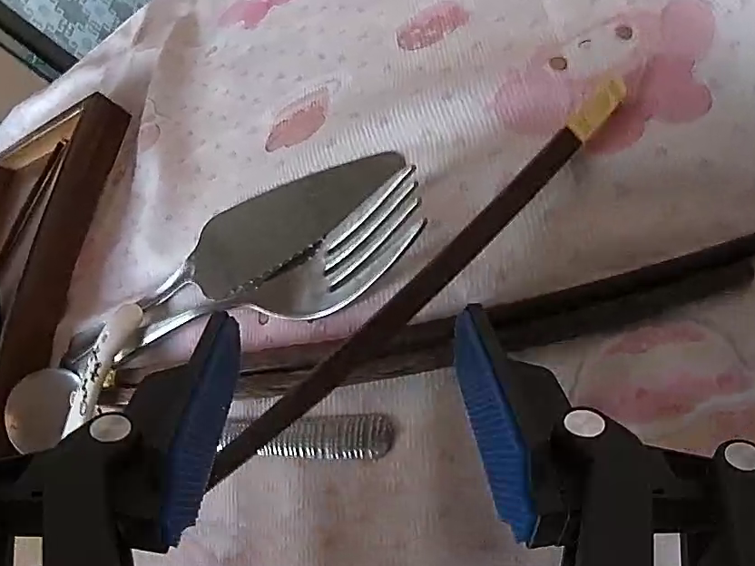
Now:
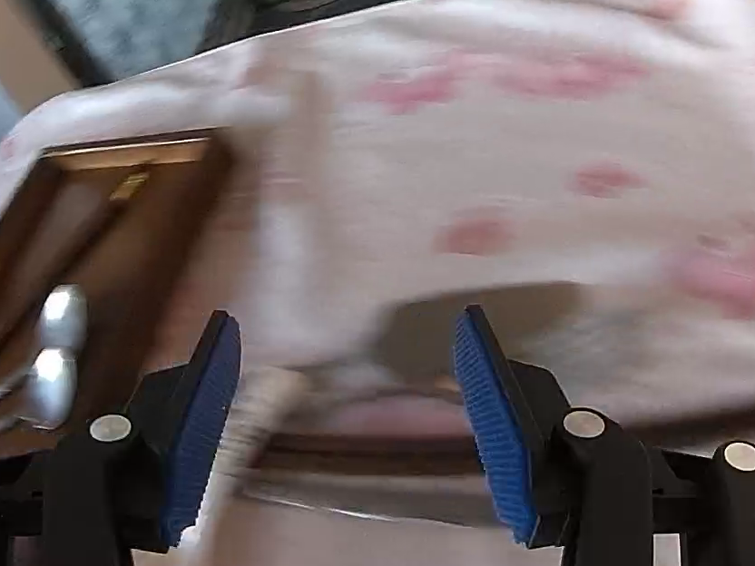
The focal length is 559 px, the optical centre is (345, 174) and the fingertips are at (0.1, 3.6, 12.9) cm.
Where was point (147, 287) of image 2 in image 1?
[49, 254]
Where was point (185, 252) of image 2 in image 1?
[91, 215]
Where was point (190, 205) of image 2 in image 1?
[78, 169]
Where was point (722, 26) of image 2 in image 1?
out of view
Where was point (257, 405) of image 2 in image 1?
[104, 343]
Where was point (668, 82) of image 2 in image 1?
out of view
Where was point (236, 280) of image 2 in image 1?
[117, 229]
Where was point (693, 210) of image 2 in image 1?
[532, 30]
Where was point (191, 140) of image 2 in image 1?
[79, 109]
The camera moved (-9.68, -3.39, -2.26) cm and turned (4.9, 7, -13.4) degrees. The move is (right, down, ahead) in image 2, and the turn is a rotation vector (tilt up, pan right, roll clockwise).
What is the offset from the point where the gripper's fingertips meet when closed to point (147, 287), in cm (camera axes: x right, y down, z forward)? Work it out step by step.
Same point in image 1: (49, 254)
Lens distortion: too large to triangulate
Depth by eye: about 25.2 cm
Right of the camera: about -9.5 cm
Down from the camera: about 5.5 cm
Offset = (right, down, depth) - fingertips = (-9.5, 5.5, 25.2) - (0.1, 3.6, 12.9) = (-9.6, 1.9, 12.3) cm
Between the fingers? no
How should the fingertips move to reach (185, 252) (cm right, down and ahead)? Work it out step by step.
Same point in image 1: (91, 215)
Lens distortion: too large to triangulate
Depth by eye: about 28.0 cm
Right of the camera: about -8.3 cm
Down from the camera: about 4.1 cm
Offset = (right, down, depth) - fingertips = (-8.3, 4.1, 28.0) - (0.1, 3.6, 12.9) = (-8.4, 0.5, 15.1) cm
Between the fingers? no
